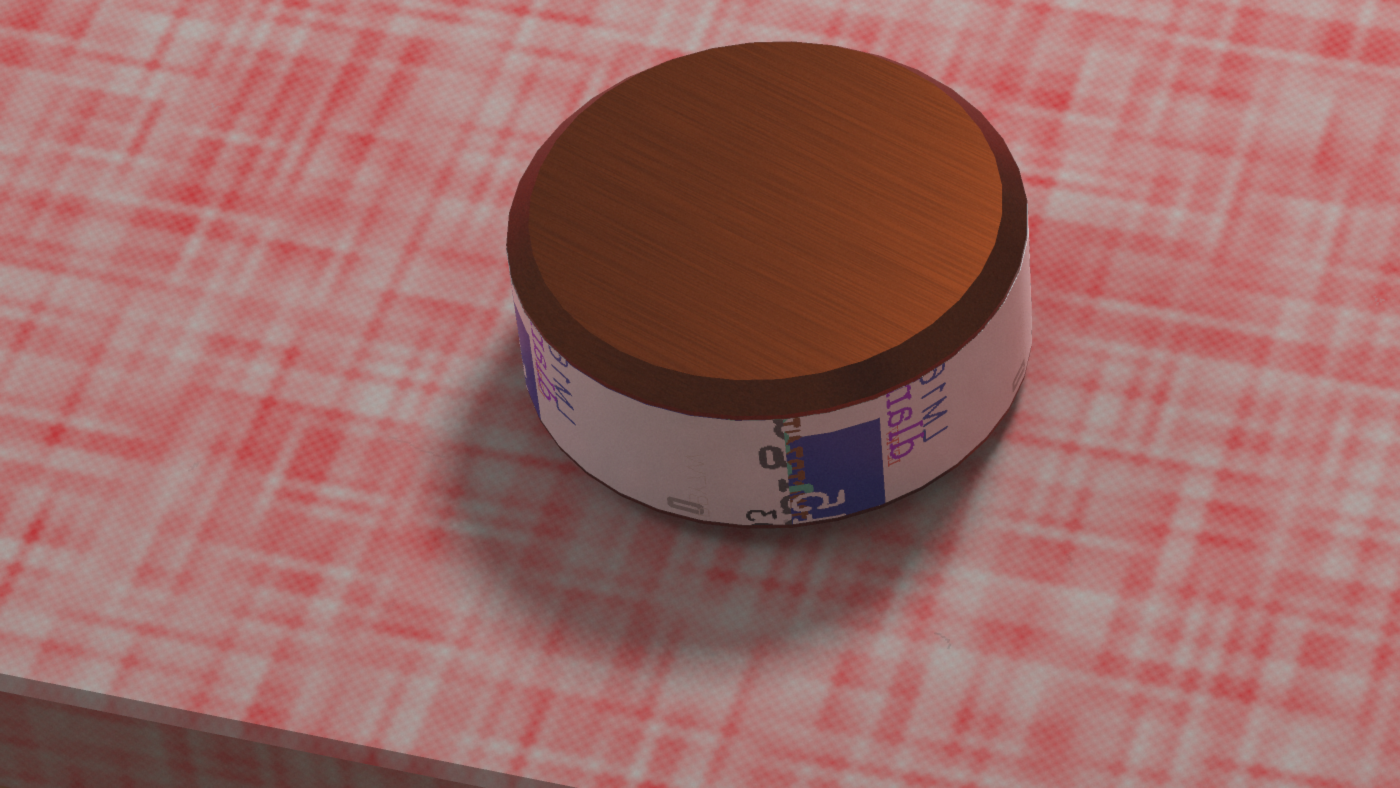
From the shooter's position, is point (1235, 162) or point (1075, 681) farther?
point (1235, 162)

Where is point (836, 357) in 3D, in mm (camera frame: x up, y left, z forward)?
(6, -21, 794)

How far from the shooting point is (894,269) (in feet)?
2.646

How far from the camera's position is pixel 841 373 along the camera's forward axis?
79.3 cm

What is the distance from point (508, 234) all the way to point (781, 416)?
0.061m

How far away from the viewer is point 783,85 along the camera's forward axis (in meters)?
0.837

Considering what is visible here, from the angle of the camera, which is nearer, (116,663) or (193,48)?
(116,663)

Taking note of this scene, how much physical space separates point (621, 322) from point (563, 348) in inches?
0.41

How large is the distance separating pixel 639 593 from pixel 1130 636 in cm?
7.9

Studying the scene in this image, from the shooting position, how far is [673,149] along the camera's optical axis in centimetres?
82.8

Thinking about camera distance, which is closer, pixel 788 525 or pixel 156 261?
pixel 788 525

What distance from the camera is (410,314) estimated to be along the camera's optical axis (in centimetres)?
85.6

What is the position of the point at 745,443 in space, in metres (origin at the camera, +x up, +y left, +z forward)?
(-0.008, -0.007, 0.797)

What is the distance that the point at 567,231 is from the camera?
2.682ft

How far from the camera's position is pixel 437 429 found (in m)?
0.838

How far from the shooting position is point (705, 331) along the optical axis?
80.0cm

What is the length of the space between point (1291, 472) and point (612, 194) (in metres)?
0.119
